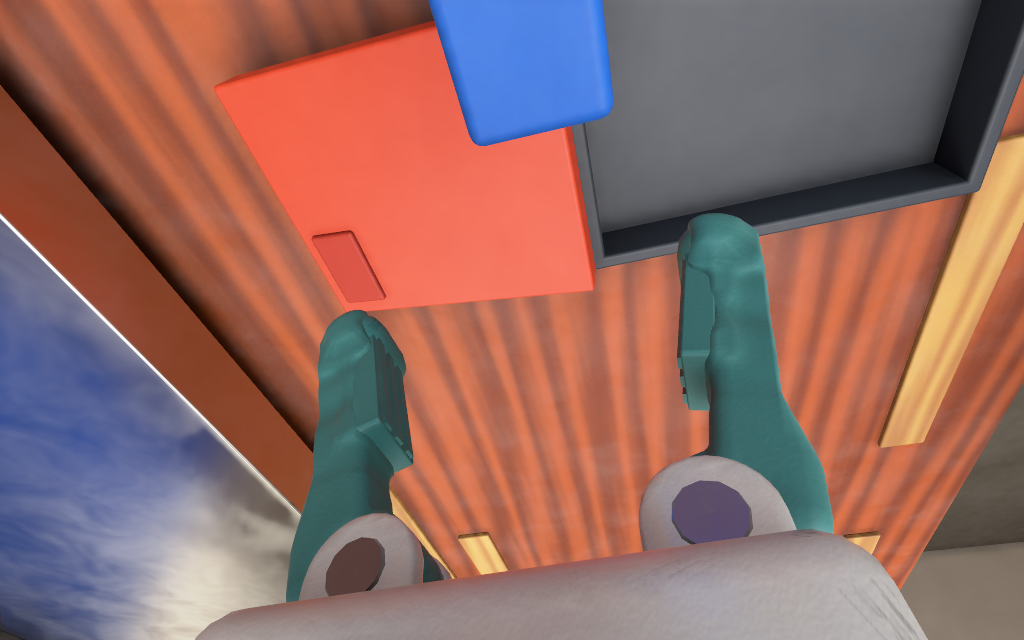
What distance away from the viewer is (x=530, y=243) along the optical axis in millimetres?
253

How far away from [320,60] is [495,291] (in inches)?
5.47

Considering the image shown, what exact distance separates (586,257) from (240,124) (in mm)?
183

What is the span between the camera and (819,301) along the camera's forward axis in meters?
0.338

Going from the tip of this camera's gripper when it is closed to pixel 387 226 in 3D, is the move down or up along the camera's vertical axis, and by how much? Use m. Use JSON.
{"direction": "up", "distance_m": 0.045}

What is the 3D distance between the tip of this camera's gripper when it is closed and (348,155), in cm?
16.1

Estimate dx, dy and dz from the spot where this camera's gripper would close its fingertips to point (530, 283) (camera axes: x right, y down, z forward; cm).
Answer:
(0.6, -1.5, 14.7)

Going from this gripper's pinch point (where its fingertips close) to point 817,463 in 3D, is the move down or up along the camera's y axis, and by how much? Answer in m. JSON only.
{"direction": "down", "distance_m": 0.024}

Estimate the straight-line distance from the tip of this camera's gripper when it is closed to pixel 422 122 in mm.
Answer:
136

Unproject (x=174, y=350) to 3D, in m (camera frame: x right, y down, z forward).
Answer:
(-0.209, 0.019, 0.300)

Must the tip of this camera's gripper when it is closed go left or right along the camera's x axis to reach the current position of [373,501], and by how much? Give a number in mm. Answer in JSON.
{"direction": "left", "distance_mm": 29}

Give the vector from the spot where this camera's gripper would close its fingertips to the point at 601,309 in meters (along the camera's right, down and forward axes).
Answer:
(0.059, -0.002, 0.220)

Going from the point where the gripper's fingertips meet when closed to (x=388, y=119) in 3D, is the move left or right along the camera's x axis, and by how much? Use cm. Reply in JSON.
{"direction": "left", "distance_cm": 6.1}

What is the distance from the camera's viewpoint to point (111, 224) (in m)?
0.275

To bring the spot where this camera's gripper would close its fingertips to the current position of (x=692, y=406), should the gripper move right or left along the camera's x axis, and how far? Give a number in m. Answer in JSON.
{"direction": "right", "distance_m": 0.030}

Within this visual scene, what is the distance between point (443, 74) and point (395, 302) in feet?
0.453

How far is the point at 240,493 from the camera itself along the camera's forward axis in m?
0.368

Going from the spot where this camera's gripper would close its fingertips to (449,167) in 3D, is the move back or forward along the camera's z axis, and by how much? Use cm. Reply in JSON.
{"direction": "forward", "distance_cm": 11.0}

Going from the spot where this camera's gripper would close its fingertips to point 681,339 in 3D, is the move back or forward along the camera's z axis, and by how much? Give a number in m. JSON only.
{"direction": "back", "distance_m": 0.037}

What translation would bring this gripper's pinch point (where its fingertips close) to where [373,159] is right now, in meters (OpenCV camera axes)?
(-0.072, -0.073, 0.114)
